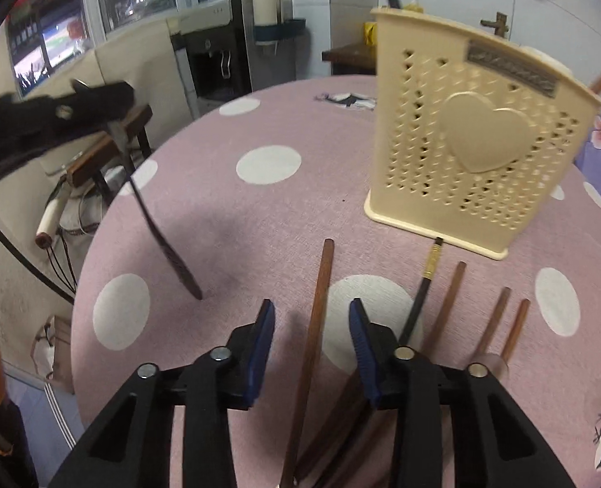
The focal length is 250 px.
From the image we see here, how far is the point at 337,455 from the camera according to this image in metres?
0.102

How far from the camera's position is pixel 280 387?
5.15 inches

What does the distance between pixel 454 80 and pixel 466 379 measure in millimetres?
133

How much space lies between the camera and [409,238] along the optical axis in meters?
0.186

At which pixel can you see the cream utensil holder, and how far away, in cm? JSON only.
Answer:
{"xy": [476, 149], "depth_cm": 11.3}

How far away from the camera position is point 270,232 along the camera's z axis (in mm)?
202

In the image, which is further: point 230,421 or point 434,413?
point 230,421

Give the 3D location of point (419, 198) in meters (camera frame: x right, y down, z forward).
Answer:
(0.085, -0.033, 0.166)

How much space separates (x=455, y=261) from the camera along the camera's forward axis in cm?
16.9

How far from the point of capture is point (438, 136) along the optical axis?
12.1 centimetres

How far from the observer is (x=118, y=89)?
0.075 meters

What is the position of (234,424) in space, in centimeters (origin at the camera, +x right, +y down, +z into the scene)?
(-4.0, 10.6, 11.7)

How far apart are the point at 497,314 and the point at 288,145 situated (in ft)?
0.877

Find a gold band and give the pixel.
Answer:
[432,261]

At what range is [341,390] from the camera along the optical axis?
4.99 inches

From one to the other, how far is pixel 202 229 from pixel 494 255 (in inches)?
9.85

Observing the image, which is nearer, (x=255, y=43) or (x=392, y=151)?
(x=392, y=151)

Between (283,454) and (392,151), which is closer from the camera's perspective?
(283,454)

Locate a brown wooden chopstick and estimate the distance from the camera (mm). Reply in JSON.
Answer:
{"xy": [318, 317], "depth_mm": 152}

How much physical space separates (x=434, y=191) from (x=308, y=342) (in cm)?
13.0
